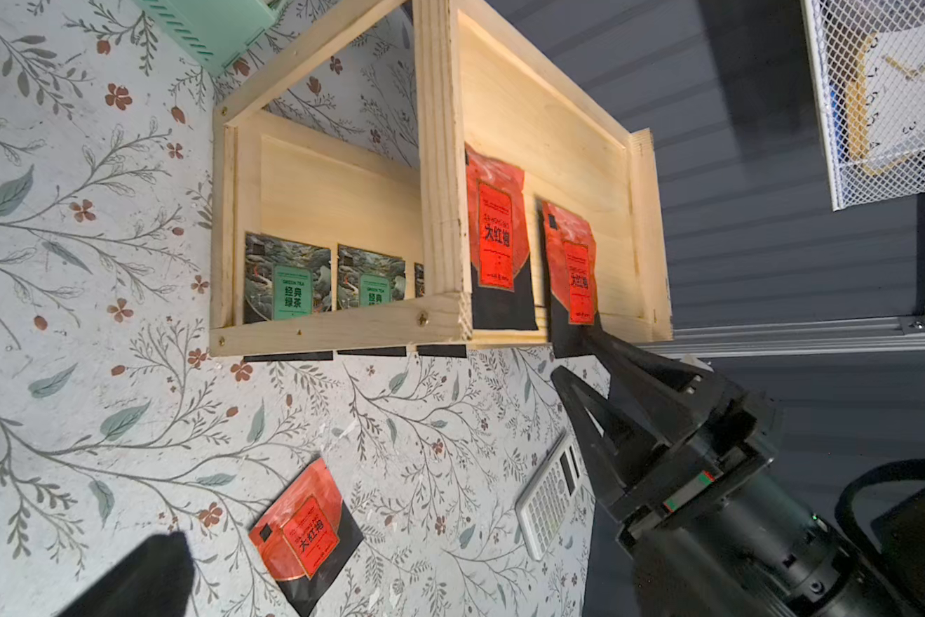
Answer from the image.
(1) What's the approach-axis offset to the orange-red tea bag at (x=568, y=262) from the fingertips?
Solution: 21.1 cm
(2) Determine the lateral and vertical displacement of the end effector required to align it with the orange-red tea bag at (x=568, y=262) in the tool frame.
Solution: right by 10.2 cm and down by 3.2 cm
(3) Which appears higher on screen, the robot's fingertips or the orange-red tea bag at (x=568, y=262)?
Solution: the orange-red tea bag at (x=568, y=262)
